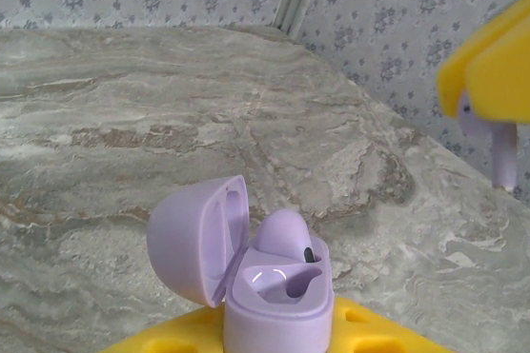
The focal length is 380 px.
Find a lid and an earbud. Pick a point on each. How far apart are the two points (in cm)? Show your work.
Lid: at (199, 225), depth: about 6.1 cm
Earbud: at (284, 236), depth: about 7.1 cm
Difference across the image: about 1.5 cm
Depth difference = 7.1 - 6.1 = 1.0 cm
Total distance = sqrt(difference across the image^2 + depth difference^2) = sqrt(1.5^2 + 1.0^2) = 1.8 cm
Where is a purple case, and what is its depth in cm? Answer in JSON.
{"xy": [274, 279], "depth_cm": 6.7}
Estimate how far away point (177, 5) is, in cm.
57.5
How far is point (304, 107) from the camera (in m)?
0.514
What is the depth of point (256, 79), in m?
0.524
